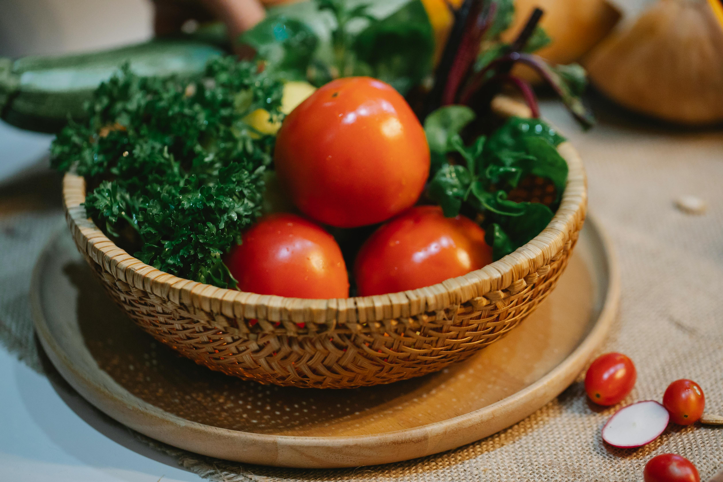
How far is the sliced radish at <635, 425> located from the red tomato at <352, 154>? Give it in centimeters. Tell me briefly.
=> About 18.7 centimeters, straight-line.
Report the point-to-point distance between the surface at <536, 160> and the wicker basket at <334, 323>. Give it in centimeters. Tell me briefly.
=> They're about 16.0 centimeters apart.
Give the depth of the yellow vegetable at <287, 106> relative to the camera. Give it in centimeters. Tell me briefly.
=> Looks like 44.6 centimeters.
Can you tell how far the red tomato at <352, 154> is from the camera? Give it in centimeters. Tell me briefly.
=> Approximately 35.9 centimeters.
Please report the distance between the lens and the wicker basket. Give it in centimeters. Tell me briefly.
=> 30.7 centimeters or so.
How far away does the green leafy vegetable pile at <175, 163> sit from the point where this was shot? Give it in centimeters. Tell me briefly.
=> Around 38.2 centimeters.
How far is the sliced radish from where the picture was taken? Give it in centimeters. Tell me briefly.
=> It's about 35.2 centimeters away.
